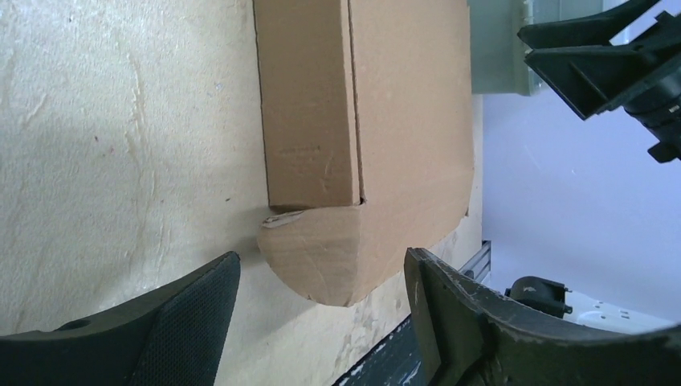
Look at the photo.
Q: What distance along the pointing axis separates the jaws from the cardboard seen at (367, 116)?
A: roughly 7.3 centimetres
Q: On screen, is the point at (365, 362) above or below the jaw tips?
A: below
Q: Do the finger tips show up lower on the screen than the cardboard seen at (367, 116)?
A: yes
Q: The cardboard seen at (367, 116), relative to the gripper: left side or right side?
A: right
